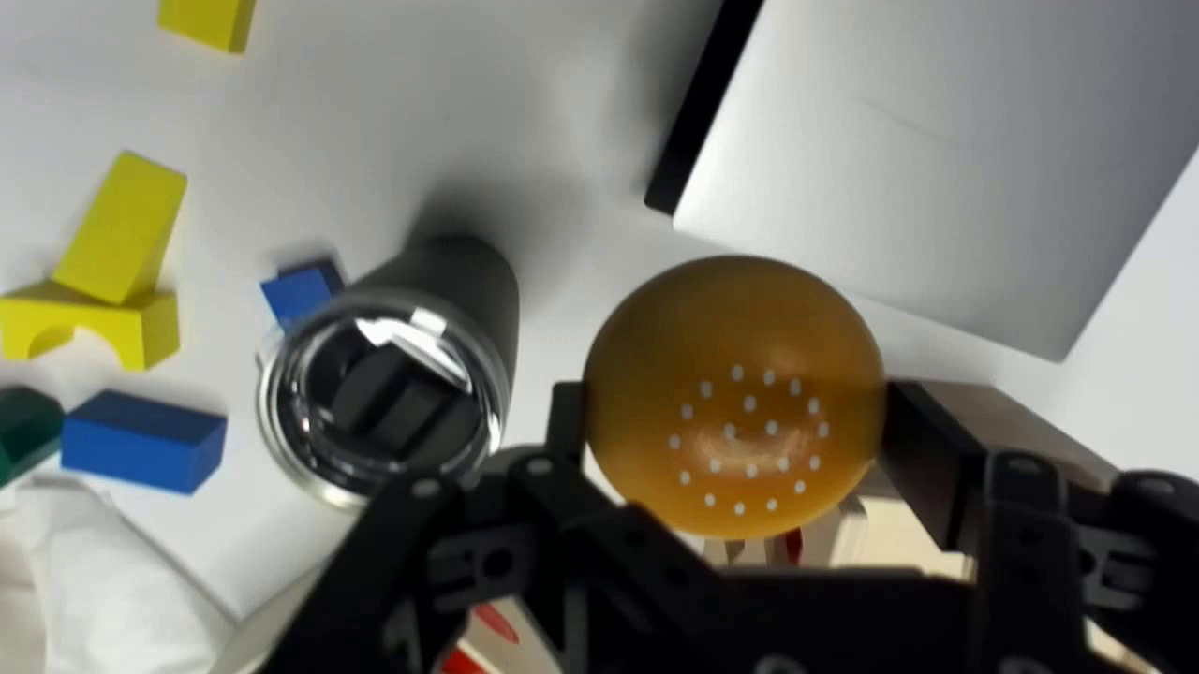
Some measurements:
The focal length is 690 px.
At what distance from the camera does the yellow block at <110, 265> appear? 11.8 in.
